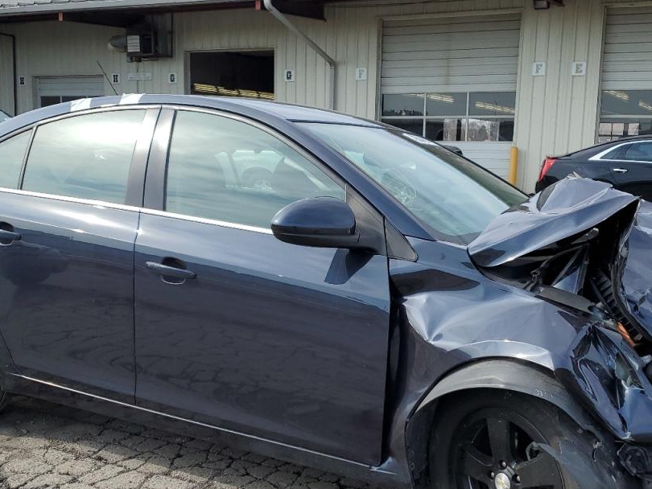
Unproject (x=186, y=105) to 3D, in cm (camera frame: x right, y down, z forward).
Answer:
(-59, -59, 351)

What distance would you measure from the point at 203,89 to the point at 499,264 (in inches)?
794

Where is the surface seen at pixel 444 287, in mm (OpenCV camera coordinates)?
(401, 146, 2729)

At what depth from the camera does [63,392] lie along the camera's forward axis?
3584 millimetres

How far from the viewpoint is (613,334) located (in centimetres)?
251

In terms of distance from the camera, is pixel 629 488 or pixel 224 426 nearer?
pixel 629 488

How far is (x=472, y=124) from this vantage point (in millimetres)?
17784

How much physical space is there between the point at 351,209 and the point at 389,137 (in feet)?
3.36

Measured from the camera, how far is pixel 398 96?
60.4 ft

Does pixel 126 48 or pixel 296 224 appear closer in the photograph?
pixel 296 224

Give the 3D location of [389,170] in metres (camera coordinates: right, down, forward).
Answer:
(0.25, -0.29, 3.28)

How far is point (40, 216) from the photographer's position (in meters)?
3.62

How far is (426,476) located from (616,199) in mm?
1175

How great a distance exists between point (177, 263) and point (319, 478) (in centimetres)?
112

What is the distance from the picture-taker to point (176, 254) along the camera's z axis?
3184 millimetres

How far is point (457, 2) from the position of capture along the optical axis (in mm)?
17269

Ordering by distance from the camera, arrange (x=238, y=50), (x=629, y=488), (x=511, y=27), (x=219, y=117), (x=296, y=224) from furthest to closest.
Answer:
(x=238, y=50)
(x=511, y=27)
(x=219, y=117)
(x=296, y=224)
(x=629, y=488)

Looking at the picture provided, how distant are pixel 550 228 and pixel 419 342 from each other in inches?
22.6

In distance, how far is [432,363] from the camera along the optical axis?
2.66m

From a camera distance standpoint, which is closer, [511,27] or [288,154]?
[288,154]

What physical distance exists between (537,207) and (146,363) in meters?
1.66

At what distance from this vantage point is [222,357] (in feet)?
10.1

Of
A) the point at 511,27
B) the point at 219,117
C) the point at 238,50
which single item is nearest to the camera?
the point at 219,117
